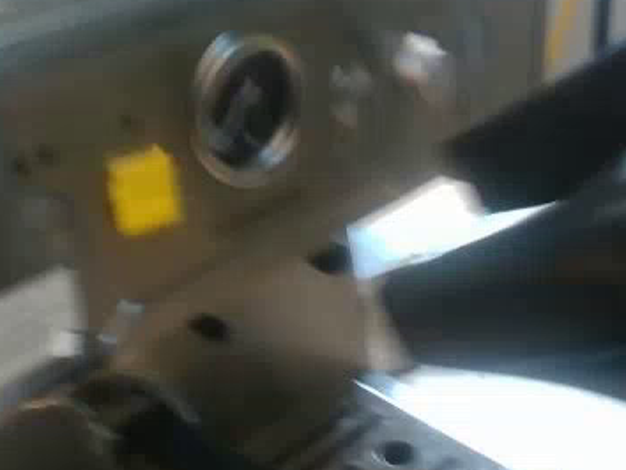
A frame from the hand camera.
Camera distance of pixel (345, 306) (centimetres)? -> 56.6
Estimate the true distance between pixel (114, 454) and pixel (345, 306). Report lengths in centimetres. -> 25.5
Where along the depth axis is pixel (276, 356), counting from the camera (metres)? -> 0.538
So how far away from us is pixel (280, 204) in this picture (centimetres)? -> 33.7
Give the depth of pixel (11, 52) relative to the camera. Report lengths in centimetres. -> 25.3
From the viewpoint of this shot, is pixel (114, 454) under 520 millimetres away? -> yes
